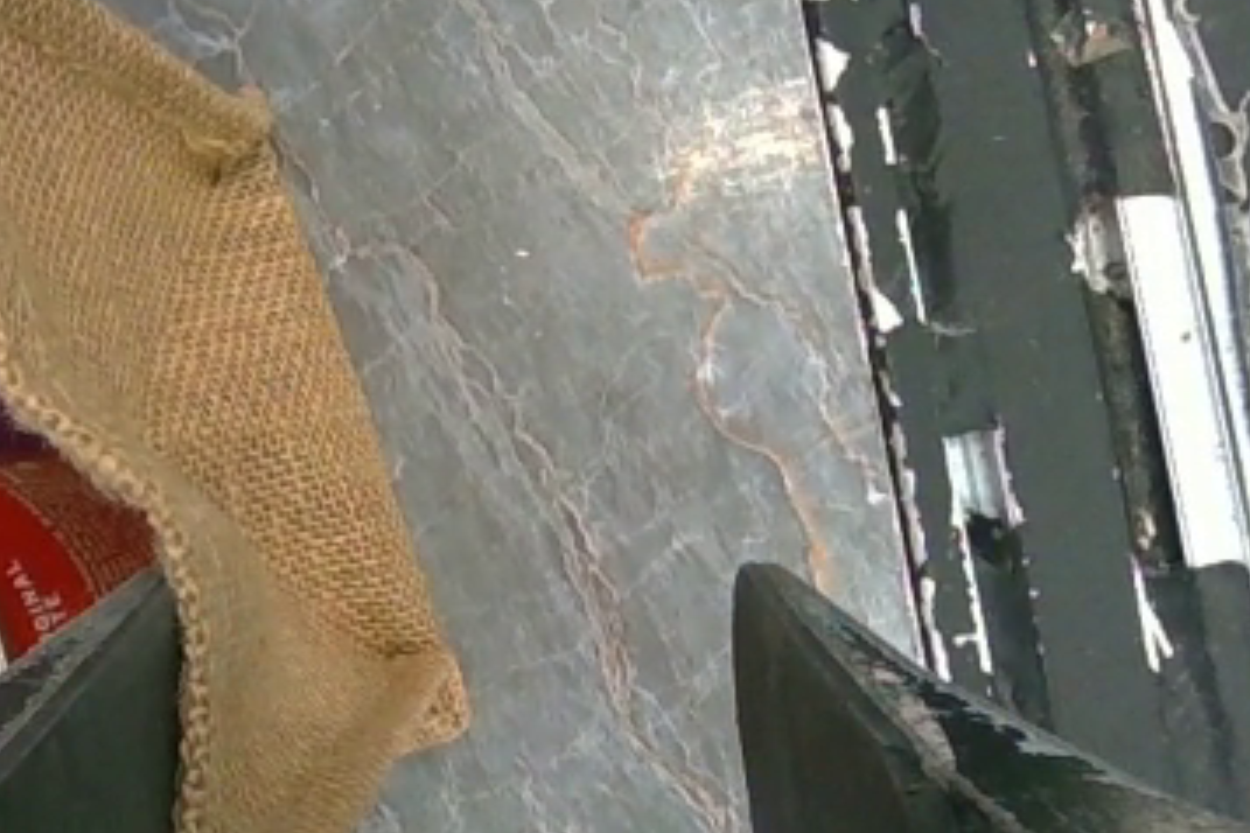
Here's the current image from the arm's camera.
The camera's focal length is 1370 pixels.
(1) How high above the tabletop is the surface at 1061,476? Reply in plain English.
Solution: It's 0.0 cm up.
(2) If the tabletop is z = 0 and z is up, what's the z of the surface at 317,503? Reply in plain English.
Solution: It's 3.2 cm up.
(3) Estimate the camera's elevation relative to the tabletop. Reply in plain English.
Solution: It's 27.3 cm up.
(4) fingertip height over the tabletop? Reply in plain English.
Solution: The tips are 12.7 cm up.
